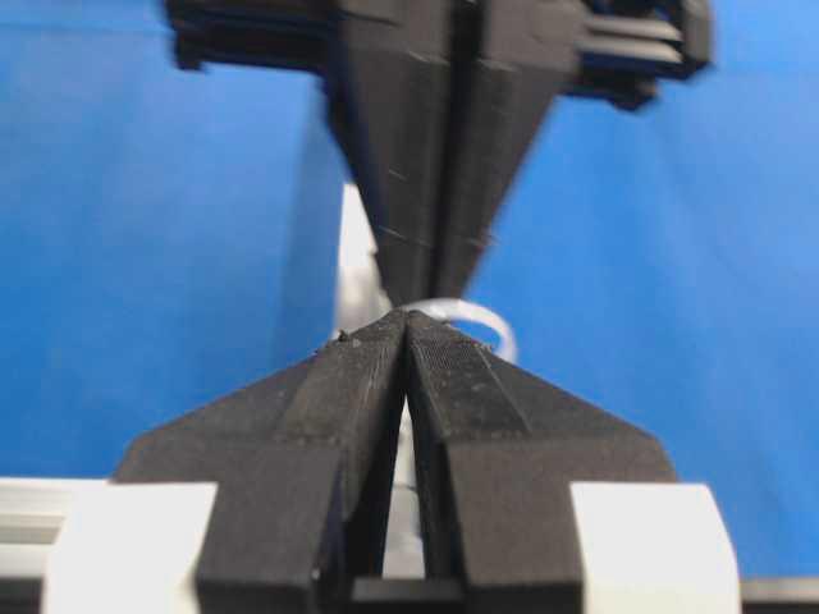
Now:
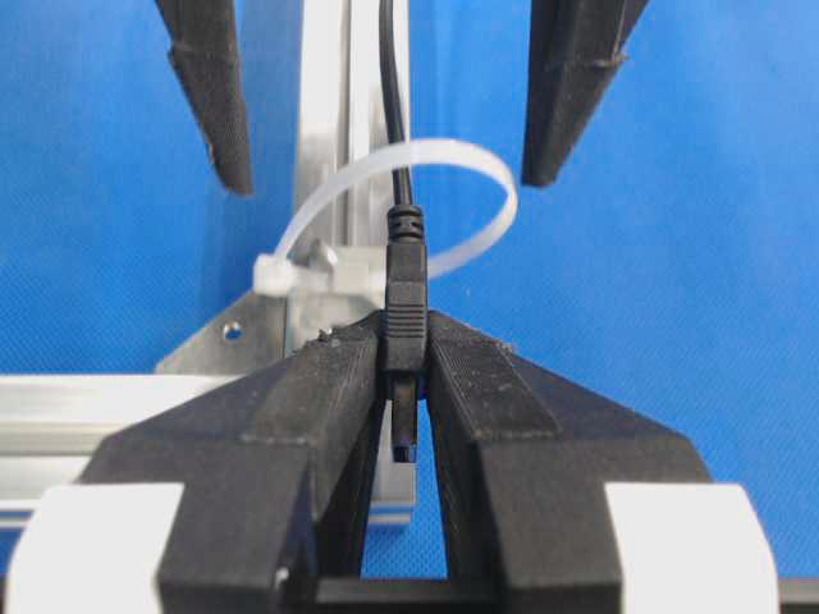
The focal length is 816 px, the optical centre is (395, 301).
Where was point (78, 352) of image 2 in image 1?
hidden
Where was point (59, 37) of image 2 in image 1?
[143, 216]
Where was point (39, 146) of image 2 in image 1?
[124, 301]
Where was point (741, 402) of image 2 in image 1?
hidden
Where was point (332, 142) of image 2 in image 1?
[365, 304]
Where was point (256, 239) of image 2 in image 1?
hidden
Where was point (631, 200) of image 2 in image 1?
[606, 357]
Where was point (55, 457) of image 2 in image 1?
hidden
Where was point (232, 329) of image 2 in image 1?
hidden
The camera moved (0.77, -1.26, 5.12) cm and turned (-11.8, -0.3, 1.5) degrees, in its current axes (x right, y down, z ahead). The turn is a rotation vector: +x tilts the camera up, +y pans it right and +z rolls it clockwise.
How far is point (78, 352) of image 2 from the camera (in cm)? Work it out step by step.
In image 1: hidden, so can't triangulate
Estimated depth ~ 21.5 cm
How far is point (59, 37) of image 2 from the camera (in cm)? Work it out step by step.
In image 1: (143, 216)
Lens distortion: small
Corrected for the turn = (143, 216) rotated by (11.8, 0.3, -1.5) degrees = (132, 47)
Shift in x = 132 - 59 = 73 px
Pixels from centre = 132 - 395 = -263 px
Depth = (focal length * move right - pixels from centre * move ahead) / shift = (816 * 0.77 - (-263) * 5.12) / 73 = (628.32 - (-1346.56)) / 73 = 1974.88 / 73 = 27.1 cm
